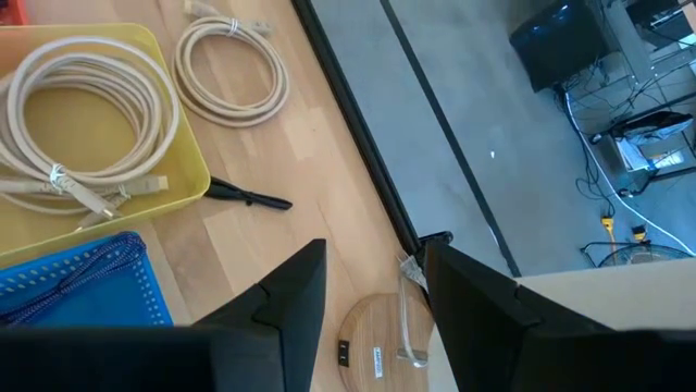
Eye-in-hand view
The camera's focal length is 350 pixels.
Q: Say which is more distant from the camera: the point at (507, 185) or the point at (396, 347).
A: The point at (507, 185)
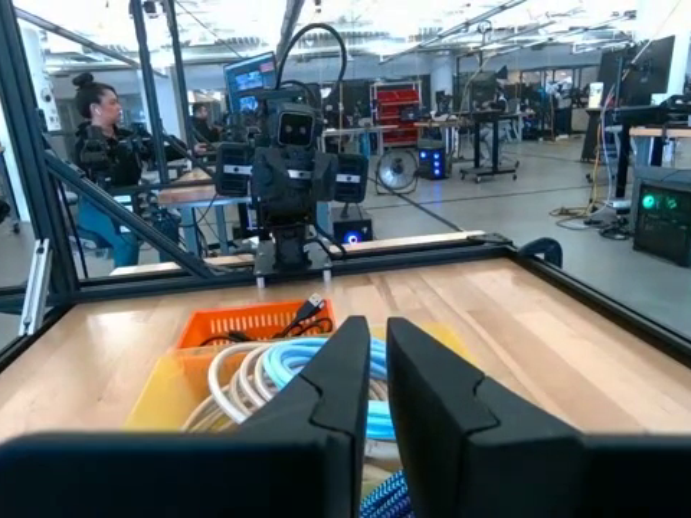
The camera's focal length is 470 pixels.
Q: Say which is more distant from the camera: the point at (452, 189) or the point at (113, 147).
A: The point at (452, 189)
